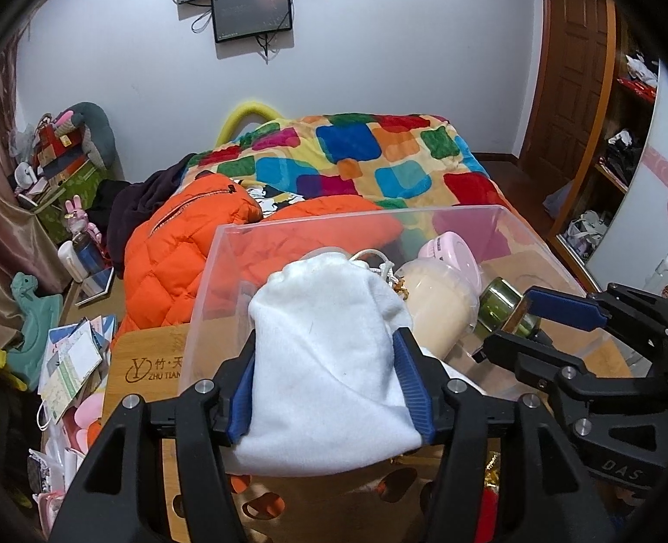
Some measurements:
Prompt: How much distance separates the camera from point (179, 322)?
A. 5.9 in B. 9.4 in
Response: B

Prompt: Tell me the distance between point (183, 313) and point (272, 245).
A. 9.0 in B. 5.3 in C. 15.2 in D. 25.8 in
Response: B

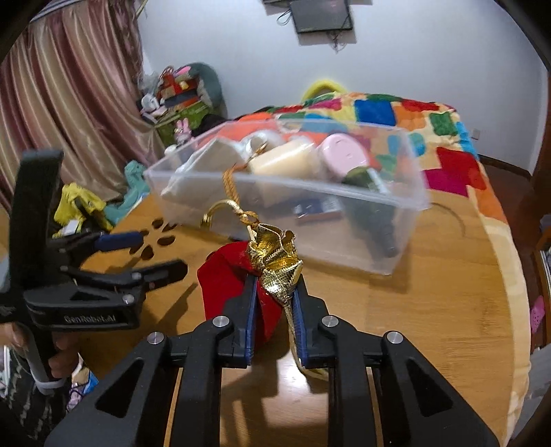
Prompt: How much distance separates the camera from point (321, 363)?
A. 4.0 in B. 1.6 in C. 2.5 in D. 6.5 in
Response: C

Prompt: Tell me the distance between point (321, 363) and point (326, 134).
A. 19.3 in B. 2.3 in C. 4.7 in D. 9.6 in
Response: D

